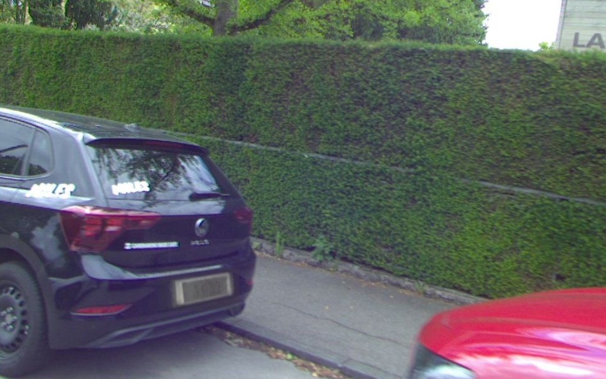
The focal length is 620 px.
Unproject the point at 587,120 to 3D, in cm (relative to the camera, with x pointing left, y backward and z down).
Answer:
(-245, -512, -57)

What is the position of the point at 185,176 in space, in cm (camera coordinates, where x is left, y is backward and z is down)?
(90, -486, -10)

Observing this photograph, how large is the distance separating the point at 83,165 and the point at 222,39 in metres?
4.29

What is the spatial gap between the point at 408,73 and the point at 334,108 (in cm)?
93

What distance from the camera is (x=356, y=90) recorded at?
650 cm

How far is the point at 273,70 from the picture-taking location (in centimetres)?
711

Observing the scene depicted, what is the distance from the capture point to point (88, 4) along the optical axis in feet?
57.9

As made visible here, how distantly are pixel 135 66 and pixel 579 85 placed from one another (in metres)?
5.74

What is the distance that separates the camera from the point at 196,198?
3878 millimetres

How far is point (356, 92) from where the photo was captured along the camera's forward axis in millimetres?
6503

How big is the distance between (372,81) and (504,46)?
146cm

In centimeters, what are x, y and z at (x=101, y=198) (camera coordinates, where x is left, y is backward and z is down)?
(107, -342, 4)

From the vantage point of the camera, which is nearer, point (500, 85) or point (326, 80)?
point (500, 85)

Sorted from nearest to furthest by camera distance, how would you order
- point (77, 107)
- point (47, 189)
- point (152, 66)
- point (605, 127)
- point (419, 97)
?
1. point (47, 189)
2. point (605, 127)
3. point (419, 97)
4. point (152, 66)
5. point (77, 107)

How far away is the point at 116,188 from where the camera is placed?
141 inches

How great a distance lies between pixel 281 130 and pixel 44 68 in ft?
15.1

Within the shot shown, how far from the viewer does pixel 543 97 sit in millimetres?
5353

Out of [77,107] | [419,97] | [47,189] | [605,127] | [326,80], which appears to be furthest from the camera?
[77,107]

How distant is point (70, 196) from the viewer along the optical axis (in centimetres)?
356

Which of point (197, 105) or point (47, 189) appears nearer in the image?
point (47, 189)

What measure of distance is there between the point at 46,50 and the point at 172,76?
2704 mm

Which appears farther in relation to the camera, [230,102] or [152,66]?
[152,66]

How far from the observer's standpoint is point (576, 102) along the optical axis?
518 cm
